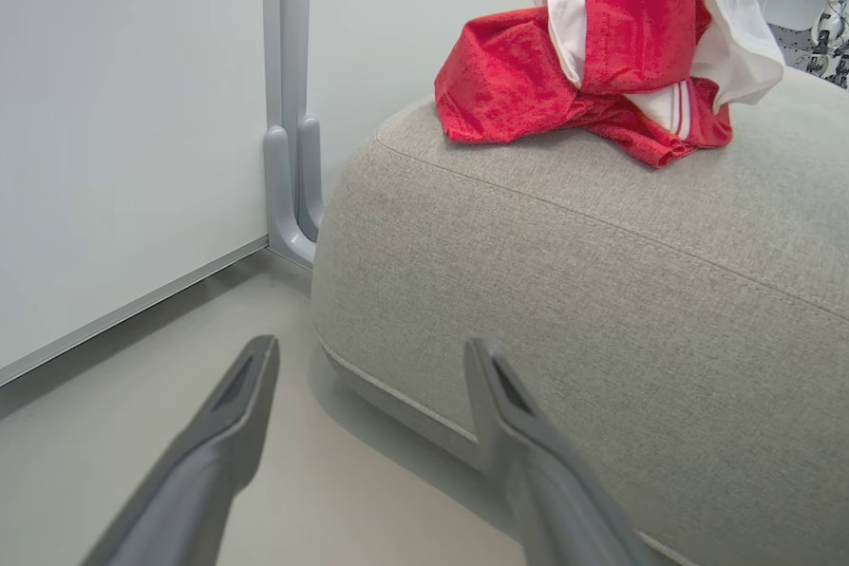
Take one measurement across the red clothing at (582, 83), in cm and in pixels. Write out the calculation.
Actual size ≈ 20.4 cm
Edge pixels: (435, 83), (715, 83)
Size in the image = 715 − 435 = 280 px
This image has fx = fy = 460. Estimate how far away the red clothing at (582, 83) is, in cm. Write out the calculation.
Depth = focal length × actual size / size in the image = 460 × 20.4 / 280 = 33.5 cm
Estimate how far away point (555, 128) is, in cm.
35.0
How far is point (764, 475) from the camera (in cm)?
28.3
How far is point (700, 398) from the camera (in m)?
0.287
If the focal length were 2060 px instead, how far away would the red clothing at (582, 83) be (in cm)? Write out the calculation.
Depth = focal length × actual size / size in the image = 2060 × 20.4 / 280 = 150.1 cm
